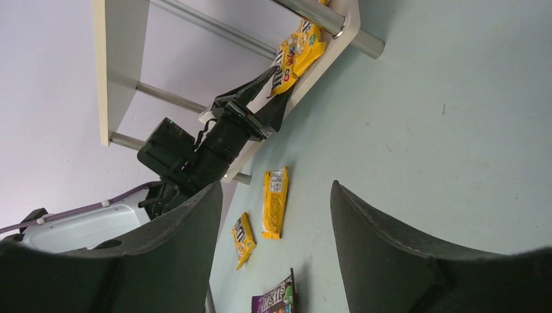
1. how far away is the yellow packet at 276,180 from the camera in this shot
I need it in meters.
Along the camera's viewing axis, the yellow packet at 276,180 is 0.49 m out.
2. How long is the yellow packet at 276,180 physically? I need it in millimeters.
The longest measurement of the yellow packet at 276,180 is around 116 mm.
